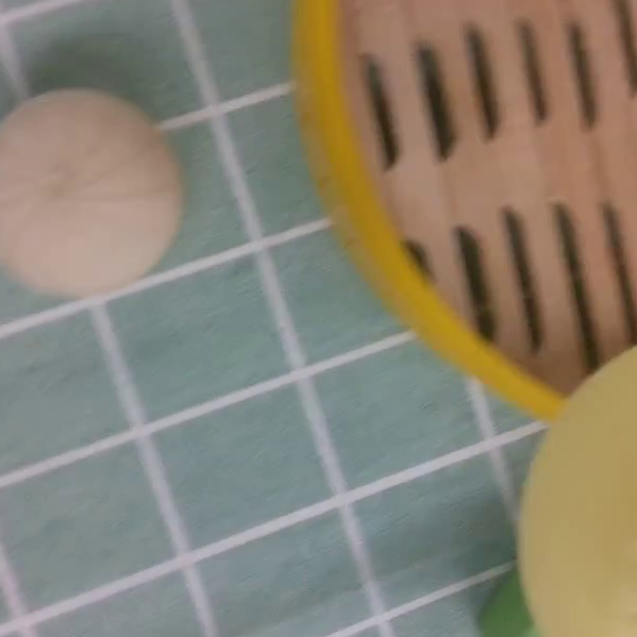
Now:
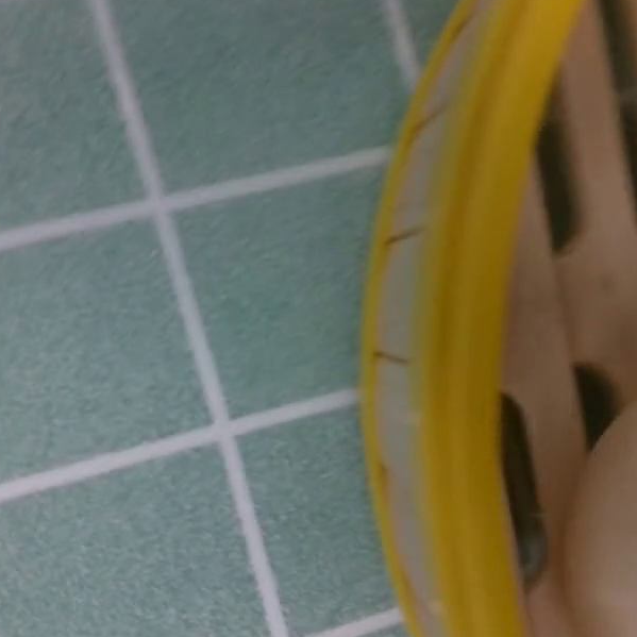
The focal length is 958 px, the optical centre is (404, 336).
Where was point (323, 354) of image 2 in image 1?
[287, 58]
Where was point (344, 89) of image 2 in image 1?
out of view
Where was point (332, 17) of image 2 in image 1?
out of view
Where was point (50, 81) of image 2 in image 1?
out of view
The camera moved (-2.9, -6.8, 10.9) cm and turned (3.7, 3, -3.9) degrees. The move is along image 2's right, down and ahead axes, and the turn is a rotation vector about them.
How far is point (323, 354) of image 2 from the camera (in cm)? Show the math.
Match in image 1: (287, 58)
Lens distortion: small
Corrected for the turn = (287, 58) rotated by (-3.7, -3, 3.9) degrees = (255, 113)
Shift in y = 113 - 354 = -241 px
Pixels from centre = 113 - 336 = -223 px
Depth = (focal length · move down - pixels from centre · move ahead) / shift = (958 · (-6.8) - (-223) · 10.9) / (-241) = (-6514.4 - (-2430.7)) / (-241) = -4083.7 / (-241) = 16.9 cm
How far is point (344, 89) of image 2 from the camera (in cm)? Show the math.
Match in image 1: out of view, so can't triangulate
Depth ≈ 16.8 cm
